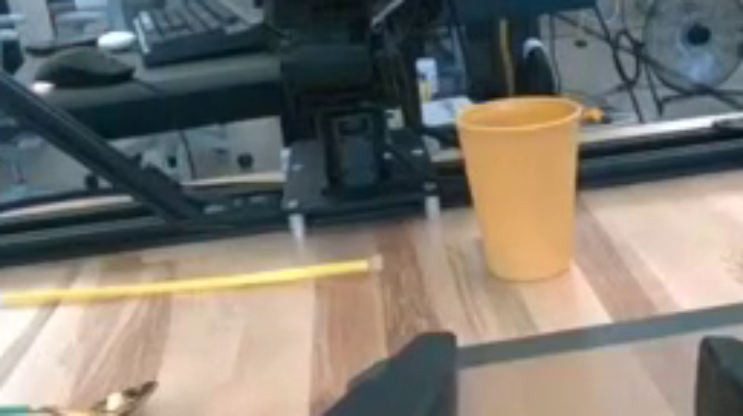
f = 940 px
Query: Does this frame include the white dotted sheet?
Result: no
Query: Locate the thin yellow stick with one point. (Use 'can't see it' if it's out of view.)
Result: column 186, row 278
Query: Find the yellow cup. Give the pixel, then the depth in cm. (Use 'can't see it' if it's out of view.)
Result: column 518, row 189, 58 cm
